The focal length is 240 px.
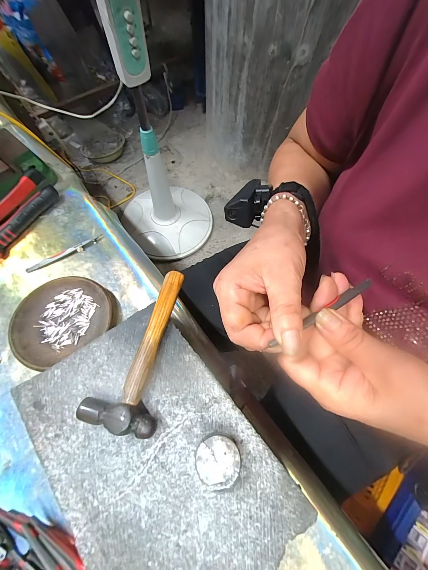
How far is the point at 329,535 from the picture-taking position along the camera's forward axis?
229 millimetres

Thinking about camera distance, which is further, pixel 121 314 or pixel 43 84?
pixel 43 84

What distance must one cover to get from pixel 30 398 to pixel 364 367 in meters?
0.274

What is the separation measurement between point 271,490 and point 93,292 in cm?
27.9

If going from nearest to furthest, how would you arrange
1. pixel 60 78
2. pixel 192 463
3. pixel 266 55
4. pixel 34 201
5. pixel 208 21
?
pixel 192 463 → pixel 34 201 → pixel 266 55 → pixel 208 21 → pixel 60 78

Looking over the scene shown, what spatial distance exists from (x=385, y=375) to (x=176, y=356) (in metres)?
0.167

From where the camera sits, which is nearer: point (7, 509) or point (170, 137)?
point (7, 509)

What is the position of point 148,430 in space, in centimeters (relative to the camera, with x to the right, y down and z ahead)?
(-5.3, 11.6, 19.5)

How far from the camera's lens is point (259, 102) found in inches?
31.82

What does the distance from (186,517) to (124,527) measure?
4.6 centimetres

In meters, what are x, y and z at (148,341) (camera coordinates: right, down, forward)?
(-0.061, 0.053, 0.229)

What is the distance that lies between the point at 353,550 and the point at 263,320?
23.4 centimetres

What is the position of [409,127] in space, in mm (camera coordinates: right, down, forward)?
(129, -104, 161)

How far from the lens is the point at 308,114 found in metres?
0.273

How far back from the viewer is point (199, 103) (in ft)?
4.658

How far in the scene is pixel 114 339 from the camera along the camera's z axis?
0.795ft

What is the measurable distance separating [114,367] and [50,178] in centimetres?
35.4

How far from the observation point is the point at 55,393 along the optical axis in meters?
0.220

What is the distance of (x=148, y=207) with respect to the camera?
98.8cm

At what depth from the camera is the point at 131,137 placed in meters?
1.244

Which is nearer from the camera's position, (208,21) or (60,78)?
(208,21)

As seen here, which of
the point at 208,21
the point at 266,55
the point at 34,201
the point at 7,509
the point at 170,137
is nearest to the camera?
the point at 7,509

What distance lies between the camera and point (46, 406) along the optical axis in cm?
21.5
